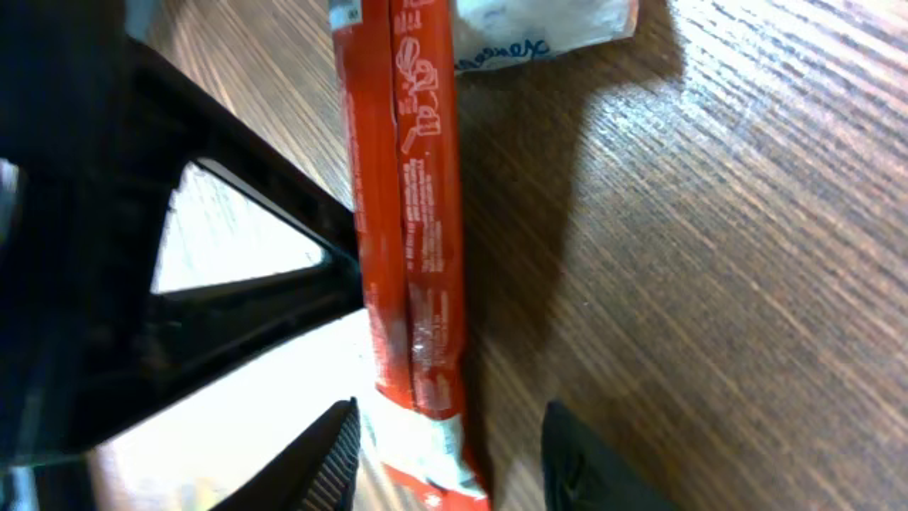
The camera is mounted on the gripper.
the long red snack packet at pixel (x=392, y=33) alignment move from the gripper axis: Left by 1.1 centimetres, up by 7.3 centimetres.
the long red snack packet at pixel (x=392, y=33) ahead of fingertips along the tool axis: 2.5 centimetres.
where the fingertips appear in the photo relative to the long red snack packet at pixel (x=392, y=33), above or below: Below.
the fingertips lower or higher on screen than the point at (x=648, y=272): Lower.
